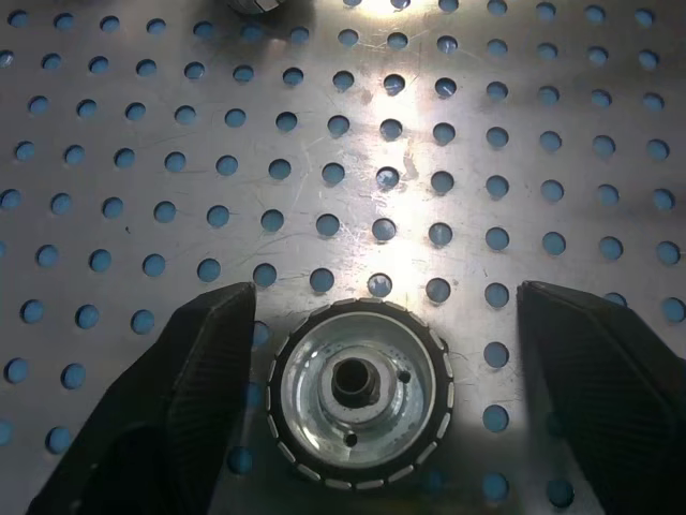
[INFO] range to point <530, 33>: 129 mm
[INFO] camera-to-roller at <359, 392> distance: 84 mm
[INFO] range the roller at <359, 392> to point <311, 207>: 53 mm
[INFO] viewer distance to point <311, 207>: 116 mm
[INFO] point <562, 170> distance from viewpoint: 115 mm
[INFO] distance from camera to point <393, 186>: 117 mm
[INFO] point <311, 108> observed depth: 124 mm
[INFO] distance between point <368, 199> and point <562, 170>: 54 mm
